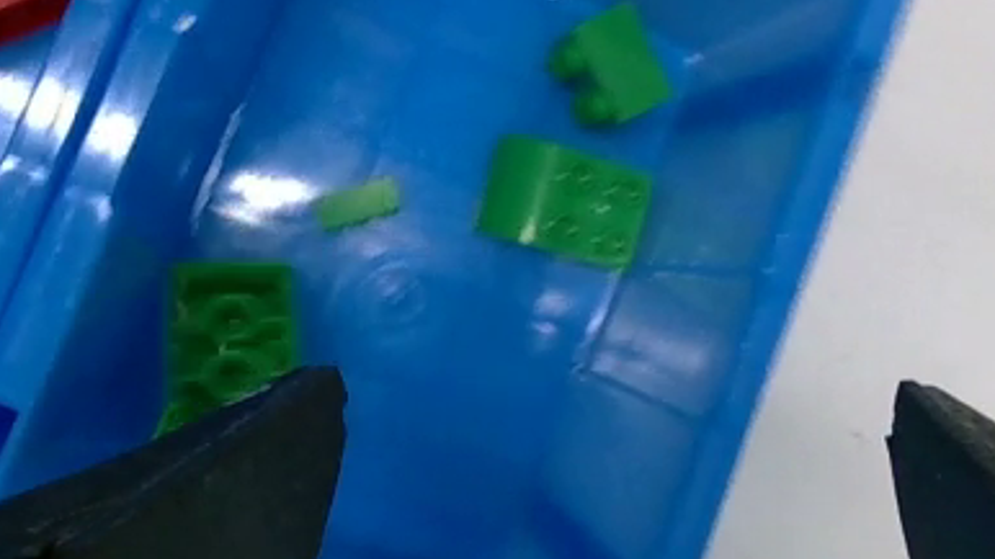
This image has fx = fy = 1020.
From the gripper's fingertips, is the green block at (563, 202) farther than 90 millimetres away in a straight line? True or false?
true
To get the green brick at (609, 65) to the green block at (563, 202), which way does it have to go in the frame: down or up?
down
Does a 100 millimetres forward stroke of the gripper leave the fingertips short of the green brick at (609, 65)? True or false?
true
